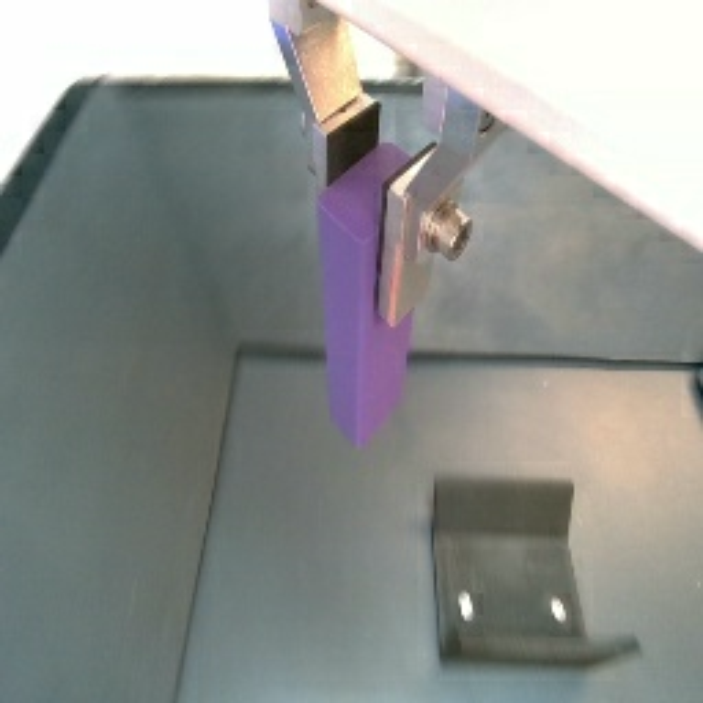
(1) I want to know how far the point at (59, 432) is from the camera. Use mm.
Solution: 315 millimetres
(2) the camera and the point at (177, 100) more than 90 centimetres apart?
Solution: nope
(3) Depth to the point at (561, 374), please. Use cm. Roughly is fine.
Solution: 46 centimetres
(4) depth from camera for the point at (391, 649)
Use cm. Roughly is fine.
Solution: 35 centimetres
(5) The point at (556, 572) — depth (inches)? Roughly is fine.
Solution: 14 inches
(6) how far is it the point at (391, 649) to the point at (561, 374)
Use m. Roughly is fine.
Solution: 0.28 metres
